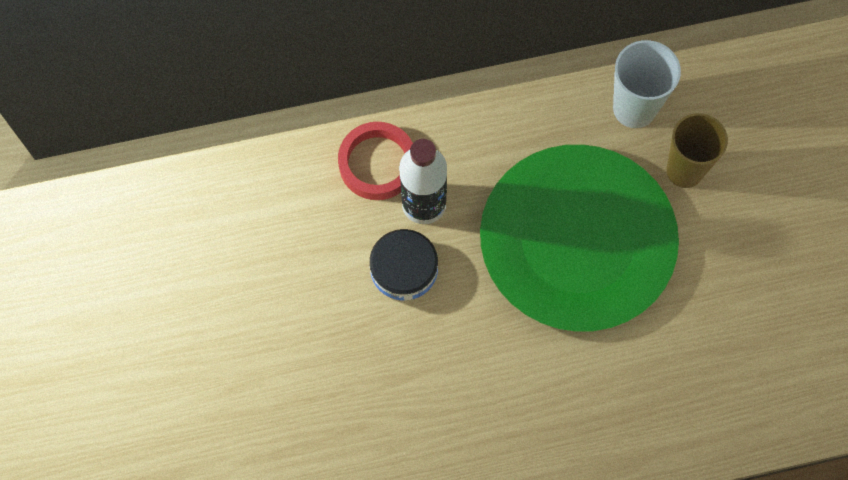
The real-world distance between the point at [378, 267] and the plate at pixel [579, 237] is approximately 26 cm.
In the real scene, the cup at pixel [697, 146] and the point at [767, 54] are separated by 18 cm, point to point.
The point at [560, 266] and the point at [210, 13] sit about 78 cm from each other.
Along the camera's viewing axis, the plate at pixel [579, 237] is 167 cm out.
